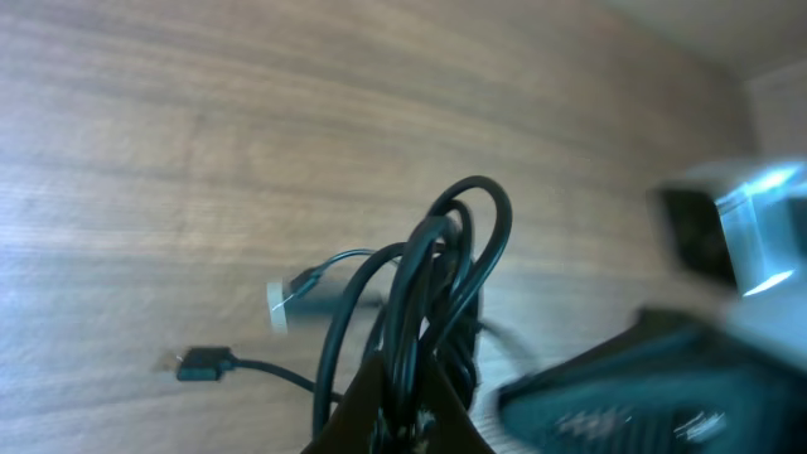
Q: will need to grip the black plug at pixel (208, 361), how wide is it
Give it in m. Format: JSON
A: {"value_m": 0.019}
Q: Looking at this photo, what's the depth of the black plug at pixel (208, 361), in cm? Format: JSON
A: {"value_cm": 25.0}
